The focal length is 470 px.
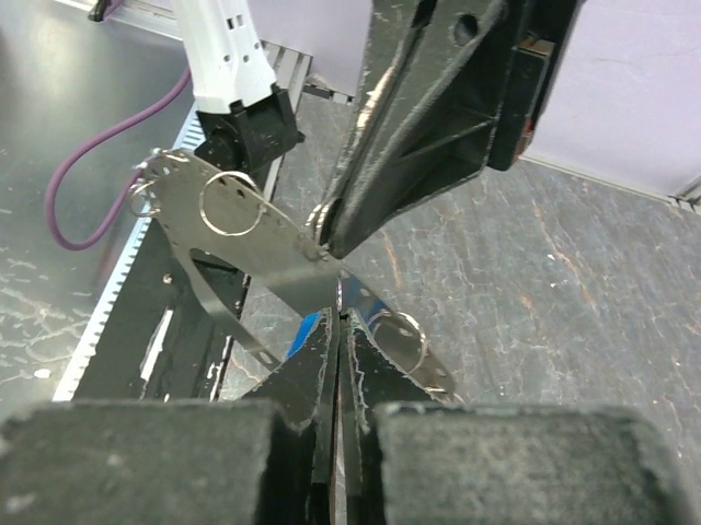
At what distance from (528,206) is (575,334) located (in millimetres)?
200

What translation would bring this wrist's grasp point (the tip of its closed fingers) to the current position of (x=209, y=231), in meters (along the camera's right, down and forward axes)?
(-0.050, -0.029, 0.030)

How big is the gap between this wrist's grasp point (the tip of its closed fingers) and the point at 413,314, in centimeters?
39.7

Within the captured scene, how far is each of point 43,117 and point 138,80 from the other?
127 millimetres

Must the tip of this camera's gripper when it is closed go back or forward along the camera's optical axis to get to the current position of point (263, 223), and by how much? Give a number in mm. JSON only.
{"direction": "forward", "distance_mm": 19}

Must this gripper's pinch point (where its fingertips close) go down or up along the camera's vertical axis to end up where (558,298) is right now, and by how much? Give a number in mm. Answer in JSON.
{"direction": "down", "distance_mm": 29}

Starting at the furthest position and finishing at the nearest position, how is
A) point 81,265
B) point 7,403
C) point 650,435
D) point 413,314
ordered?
1. point 413,314
2. point 81,265
3. point 7,403
4. point 650,435

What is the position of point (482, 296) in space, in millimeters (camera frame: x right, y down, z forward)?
(160, 42, 578)

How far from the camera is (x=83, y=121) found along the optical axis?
1.797ft

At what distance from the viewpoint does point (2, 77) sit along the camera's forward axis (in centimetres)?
54.9

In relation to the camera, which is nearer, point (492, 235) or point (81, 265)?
point (81, 265)

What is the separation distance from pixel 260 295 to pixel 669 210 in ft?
2.290

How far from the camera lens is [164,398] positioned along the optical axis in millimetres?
415

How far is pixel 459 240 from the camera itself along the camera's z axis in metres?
0.617

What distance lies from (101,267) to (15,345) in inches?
3.91

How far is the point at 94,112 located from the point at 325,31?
349 mm

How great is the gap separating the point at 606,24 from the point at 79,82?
2.285 feet

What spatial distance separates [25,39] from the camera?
0.590 metres

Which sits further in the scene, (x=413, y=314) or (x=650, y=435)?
(x=413, y=314)

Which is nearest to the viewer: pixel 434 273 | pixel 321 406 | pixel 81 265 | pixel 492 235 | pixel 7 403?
pixel 321 406

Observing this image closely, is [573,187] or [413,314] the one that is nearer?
[413,314]

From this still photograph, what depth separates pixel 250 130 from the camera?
42.4cm

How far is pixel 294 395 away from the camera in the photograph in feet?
0.264

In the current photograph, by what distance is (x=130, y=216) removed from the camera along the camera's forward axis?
1.642ft

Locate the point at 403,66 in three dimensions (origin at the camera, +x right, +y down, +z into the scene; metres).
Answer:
(0.017, -0.064, 0.153)

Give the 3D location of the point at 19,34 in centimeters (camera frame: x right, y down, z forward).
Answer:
(-42.1, -29.0, 59.1)

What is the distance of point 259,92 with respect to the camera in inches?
16.51
